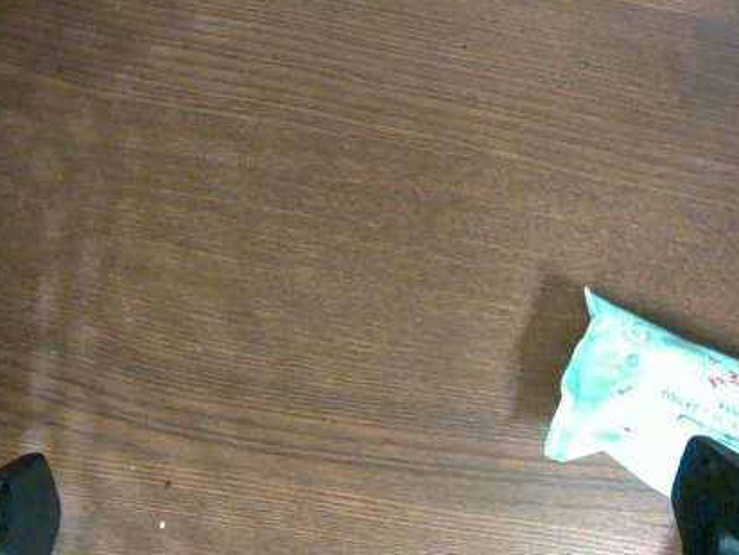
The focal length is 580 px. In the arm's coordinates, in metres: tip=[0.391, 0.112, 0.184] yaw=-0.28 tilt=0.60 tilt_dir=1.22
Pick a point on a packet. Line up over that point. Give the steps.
Packet: pixel (657, 390)
Where the gripper would land: (331, 403)
Offset right in the picture ≈ 0.148 m
Offset up in the picture ≈ 0.008 m
Picture right, in the arm's axes = (cos(yaw), sin(yaw)) = (cos(-0.28), sin(-0.28)) = (0.961, -0.276)
Picture up, in the arm's axes = (-sin(yaw), cos(yaw)) = (0.276, 0.961)
Move = offset right · picture right + offset up · picture up = 0.148 · (0.961, -0.276) + 0.008 · (0.276, 0.961) = (0.144, -0.033) m
Goal = tip + move = (0.391, 0.112) + (0.144, -0.033) = (0.535, 0.079) m
Length of the move = √(0.144² + (-0.033)²) = 0.148 m
Already lined up (within 0.02 m)? 0.148 ≥ 0.02, so no
